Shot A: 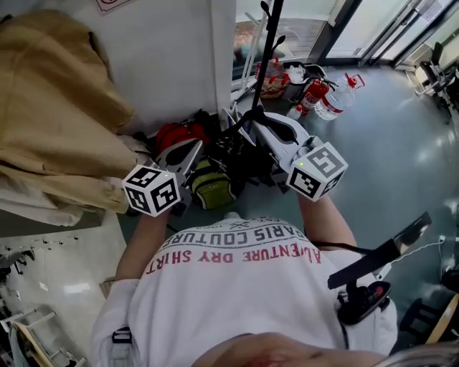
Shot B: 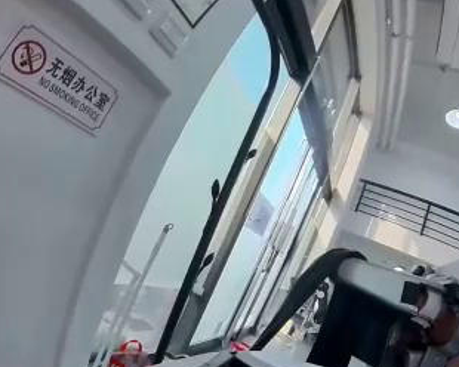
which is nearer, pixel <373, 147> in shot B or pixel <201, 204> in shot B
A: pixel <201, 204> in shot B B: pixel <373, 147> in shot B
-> A
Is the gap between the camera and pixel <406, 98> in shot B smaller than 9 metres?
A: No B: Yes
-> B
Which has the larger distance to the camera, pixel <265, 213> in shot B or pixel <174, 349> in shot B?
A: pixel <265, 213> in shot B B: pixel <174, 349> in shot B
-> A
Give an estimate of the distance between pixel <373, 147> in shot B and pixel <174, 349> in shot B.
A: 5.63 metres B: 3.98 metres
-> A
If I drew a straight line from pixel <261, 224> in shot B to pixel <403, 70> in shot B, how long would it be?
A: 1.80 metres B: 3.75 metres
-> B
